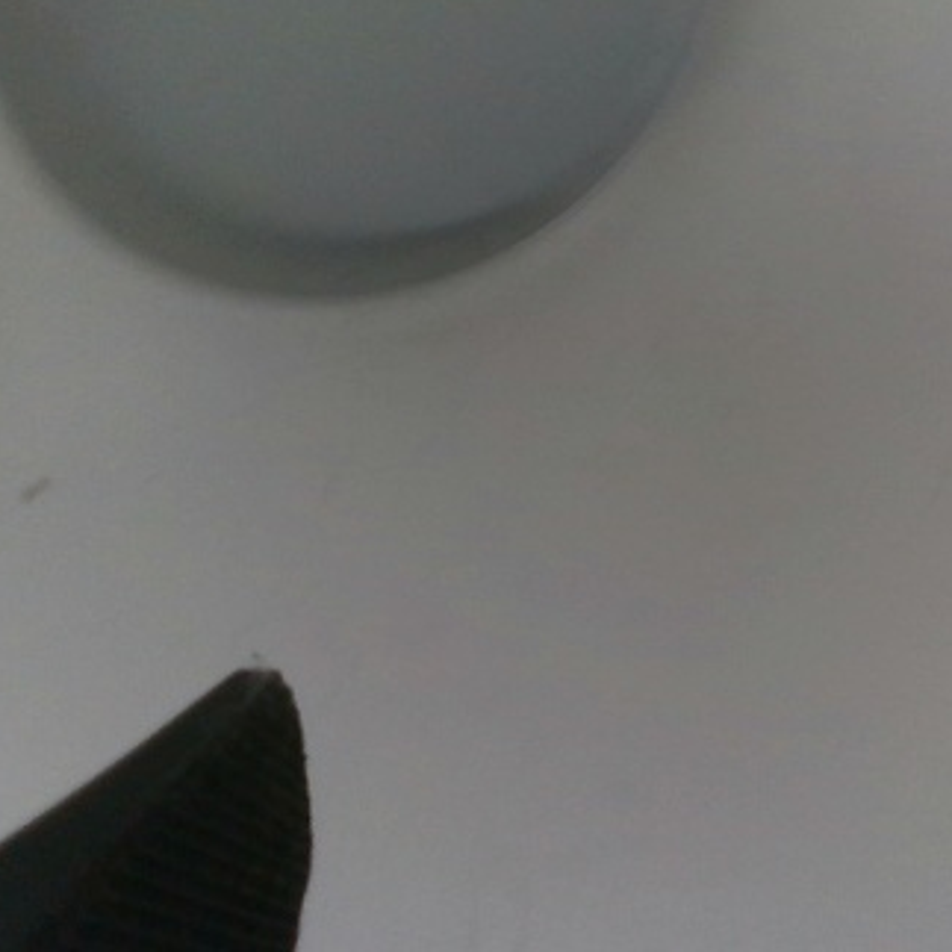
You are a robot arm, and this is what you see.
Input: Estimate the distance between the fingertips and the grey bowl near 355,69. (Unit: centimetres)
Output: 25.0 centimetres
